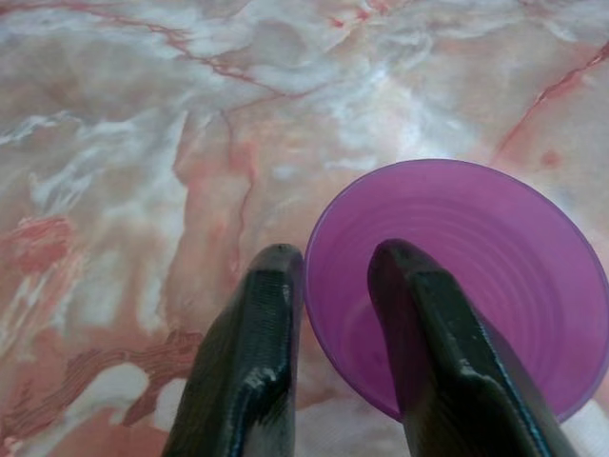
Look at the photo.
With the spot at (200,202) set to zero depth, the spot at (320,92) sits at 4.3 cm.
With the spot at (269,203) set to zero depth, the spot at (318,33) sits at 8.6 cm.
With the spot at (66,302) set to zero depth, the spot at (167,132) sits at 6.0 cm.
The scene depth at the spot at (114,376) is 17.1 cm.
The distance of the spot at (200,202) from the spot at (167,132) is about 6.6 cm.
